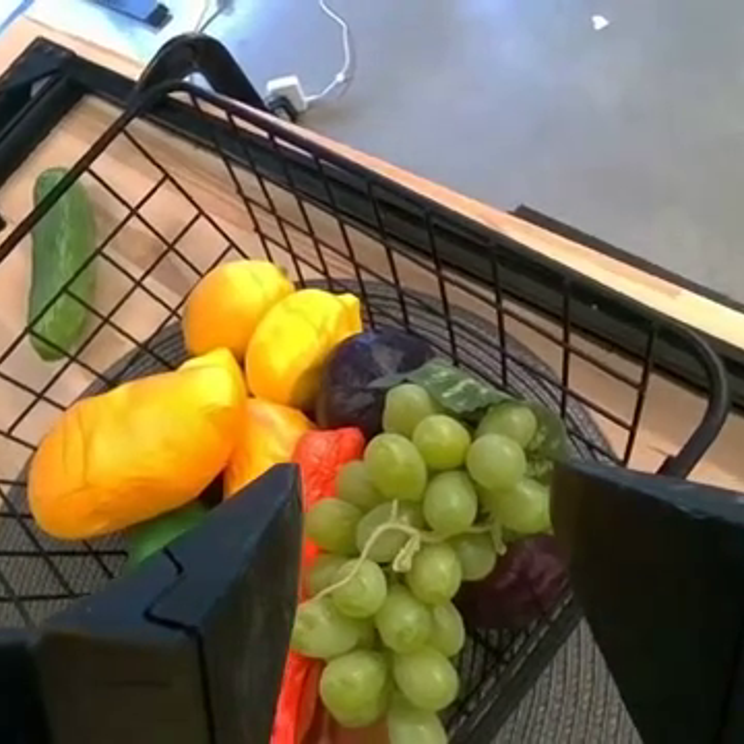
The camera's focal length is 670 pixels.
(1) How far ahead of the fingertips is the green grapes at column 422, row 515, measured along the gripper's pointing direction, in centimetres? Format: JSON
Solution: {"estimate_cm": 9.3}
